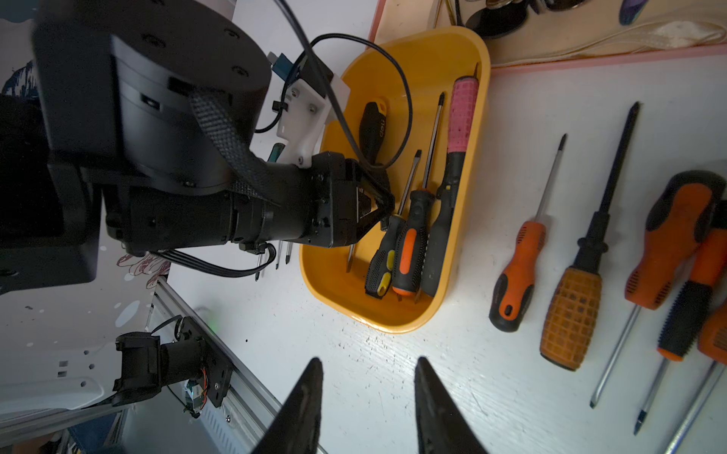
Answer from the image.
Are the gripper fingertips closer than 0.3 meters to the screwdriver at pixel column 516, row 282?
Yep

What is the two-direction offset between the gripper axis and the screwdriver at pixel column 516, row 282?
Right by 0.116 meters, then down by 0.037 meters

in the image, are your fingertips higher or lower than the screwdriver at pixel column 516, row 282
Lower

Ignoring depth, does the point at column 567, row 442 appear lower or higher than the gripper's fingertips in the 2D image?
Lower

